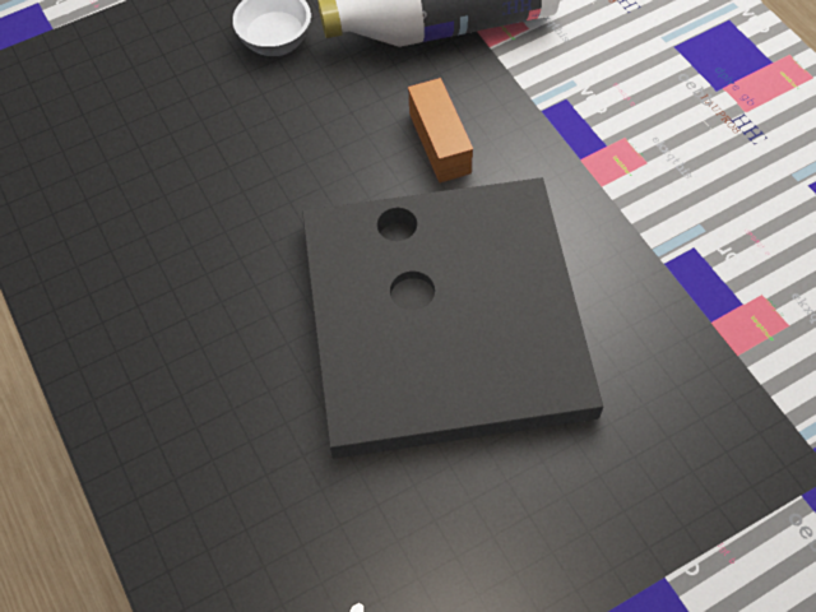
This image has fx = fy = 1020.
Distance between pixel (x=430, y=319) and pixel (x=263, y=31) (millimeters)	313
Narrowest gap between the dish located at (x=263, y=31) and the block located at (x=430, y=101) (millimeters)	108
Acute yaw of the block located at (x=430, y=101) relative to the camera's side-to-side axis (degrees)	72
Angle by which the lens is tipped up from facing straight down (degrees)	29
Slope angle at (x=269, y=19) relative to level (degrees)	1
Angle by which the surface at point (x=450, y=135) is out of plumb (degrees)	90
